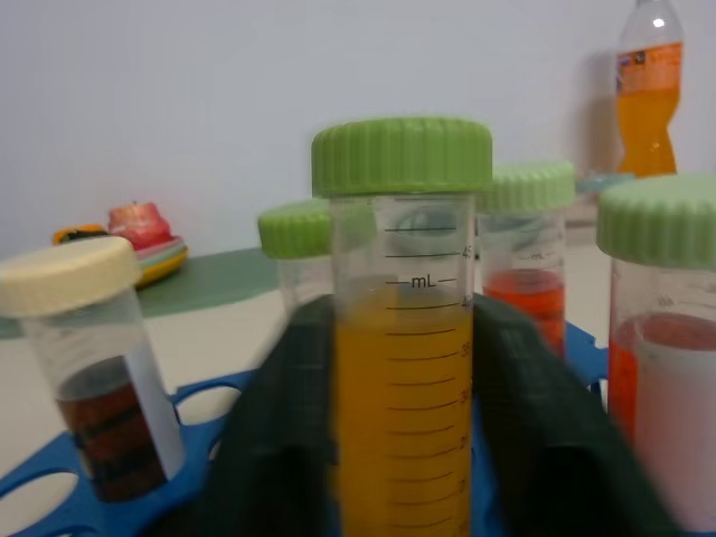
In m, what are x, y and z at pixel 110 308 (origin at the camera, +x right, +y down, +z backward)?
(-0.066, 0.010, -0.118)

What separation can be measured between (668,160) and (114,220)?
65.6 cm

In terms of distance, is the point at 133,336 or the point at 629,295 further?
the point at 133,336

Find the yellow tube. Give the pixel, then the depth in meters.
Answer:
(403, 369), 0.089 meters

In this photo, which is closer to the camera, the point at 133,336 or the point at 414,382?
the point at 414,382

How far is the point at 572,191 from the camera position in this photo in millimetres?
137

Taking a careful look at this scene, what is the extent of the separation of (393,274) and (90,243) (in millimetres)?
93

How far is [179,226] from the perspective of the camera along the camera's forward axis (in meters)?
0.600

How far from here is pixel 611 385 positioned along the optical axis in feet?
0.342

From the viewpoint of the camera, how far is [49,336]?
0.112m

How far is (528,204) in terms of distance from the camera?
0.132 m

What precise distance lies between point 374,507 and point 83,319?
0.086 m

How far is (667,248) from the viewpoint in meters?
0.083

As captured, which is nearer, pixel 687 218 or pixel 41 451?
pixel 687 218

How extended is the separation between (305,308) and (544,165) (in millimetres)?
93

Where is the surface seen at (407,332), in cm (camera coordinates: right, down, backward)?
(1.0, 1.2, -8.7)

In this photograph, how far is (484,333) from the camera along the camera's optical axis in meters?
0.088

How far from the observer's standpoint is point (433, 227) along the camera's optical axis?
8.5 centimetres
